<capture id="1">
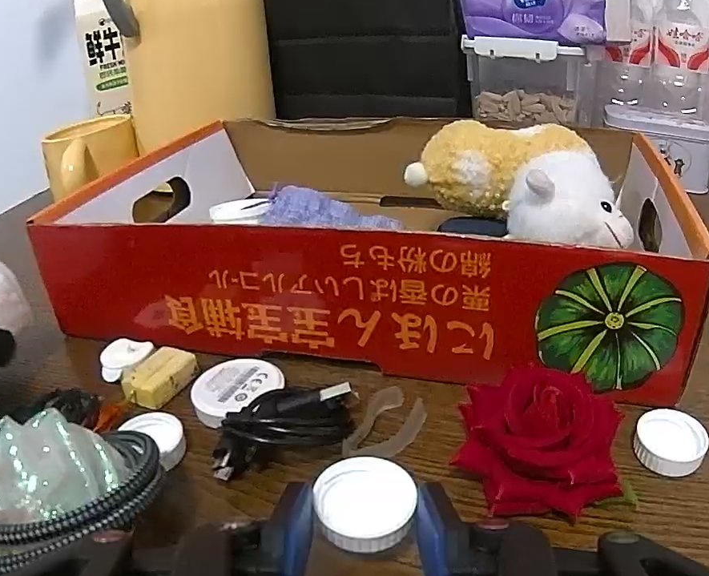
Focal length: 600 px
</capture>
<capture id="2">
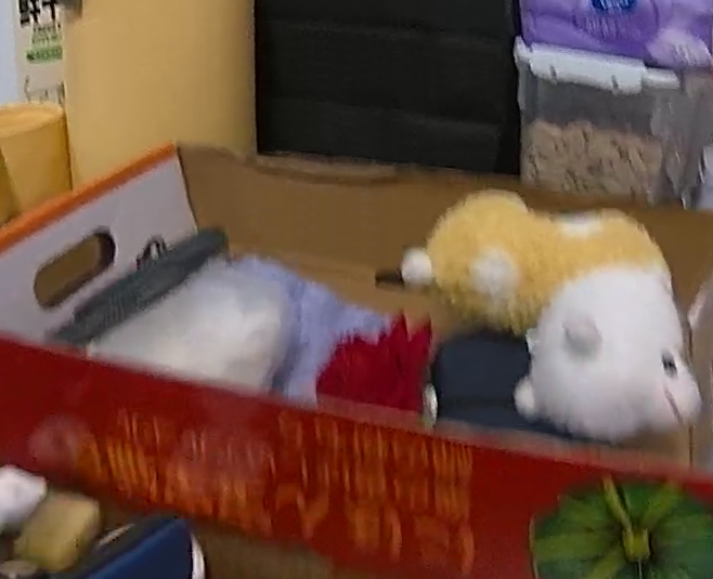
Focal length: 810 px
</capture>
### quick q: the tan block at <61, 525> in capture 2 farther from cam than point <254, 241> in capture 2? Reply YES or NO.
NO

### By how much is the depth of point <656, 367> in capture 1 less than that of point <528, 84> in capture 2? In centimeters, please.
30.2

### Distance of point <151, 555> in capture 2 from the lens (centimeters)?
11.7

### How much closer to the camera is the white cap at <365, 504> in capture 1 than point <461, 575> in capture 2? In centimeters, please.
11.7

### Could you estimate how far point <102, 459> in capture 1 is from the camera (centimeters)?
16.6

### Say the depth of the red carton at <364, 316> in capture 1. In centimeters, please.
24.8

